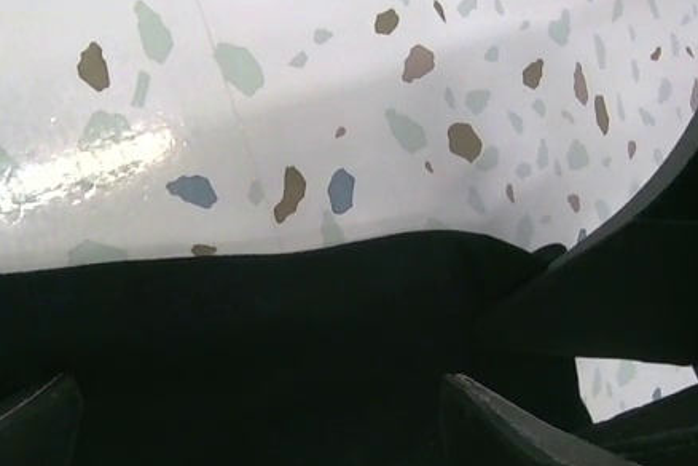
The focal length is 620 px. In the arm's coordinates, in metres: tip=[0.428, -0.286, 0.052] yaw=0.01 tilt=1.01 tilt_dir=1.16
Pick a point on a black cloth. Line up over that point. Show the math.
Black cloth: at (249, 327)
Spot straight below the gripper: (203, 376)
Error right in the picture ≈ 0.014 m
Error up in the picture ≈ 0.014 m
Picture right, in the arm's axes = (cos(yaw), sin(yaw)) = (cos(0.01), sin(0.01)) = (1.000, 0.010)
Picture up, in the arm's axes = (-sin(yaw), cos(yaw)) = (-0.010, 1.000)
Move = error right × picture right + error up × picture up = 0.014 × (1.000, 0.010) + 0.014 × (-0.010, 1.000) = (0.014, 0.014) m
New position = tip + move = (0.428, -0.286) + (0.014, 0.014) = (0.442, -0.272) m
Distance to move = √(0.014² + 0.014²) = 0.01980 m
Already lined up (within 0.02 m)? 0.01980 < 0.02, so yes
